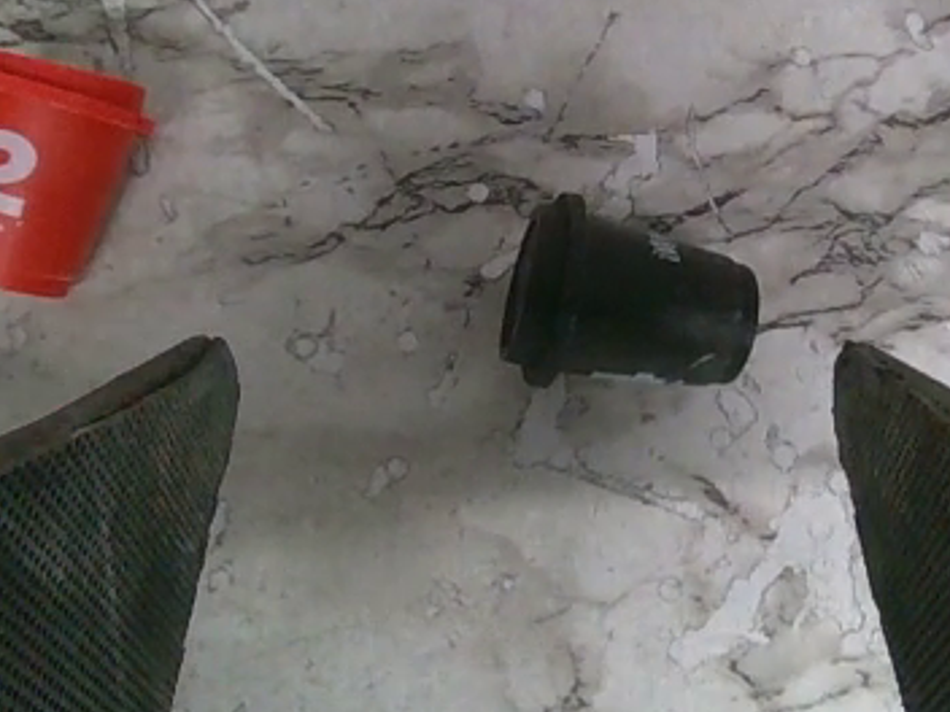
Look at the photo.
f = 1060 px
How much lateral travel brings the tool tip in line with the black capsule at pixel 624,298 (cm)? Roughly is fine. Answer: 2 cm to the right or so.
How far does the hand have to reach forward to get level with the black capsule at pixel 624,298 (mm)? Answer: Around 30 mm to go.
